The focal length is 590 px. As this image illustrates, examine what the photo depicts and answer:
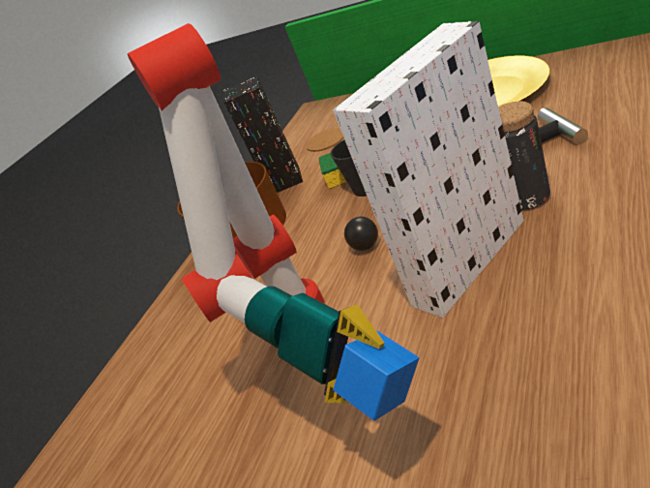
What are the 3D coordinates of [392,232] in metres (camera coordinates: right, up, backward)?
(0.079, 0.013, -0.696)

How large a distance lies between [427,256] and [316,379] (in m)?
0.206

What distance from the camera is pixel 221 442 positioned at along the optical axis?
0.720 m

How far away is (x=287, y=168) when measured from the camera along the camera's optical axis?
1158mm

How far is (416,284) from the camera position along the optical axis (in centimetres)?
73.3

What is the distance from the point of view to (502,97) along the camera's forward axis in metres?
1.141

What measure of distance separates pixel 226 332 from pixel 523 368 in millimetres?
439

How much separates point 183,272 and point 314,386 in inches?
17.04

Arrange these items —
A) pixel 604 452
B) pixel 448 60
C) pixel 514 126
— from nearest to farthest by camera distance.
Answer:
pixel 604 452, pixel 448 60, pixel 514 126

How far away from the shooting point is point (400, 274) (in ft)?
2.441

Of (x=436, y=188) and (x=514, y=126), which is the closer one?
(x=436, y=188)

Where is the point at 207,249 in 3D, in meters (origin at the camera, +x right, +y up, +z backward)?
(-0.125, -0.006, -0.645)

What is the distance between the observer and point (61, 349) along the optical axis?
2638 millimetres

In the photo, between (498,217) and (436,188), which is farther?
(498,217)

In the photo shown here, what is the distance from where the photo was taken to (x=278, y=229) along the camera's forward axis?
76.7 cm

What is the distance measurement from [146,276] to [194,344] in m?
2.078

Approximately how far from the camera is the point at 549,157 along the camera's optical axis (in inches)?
36.61
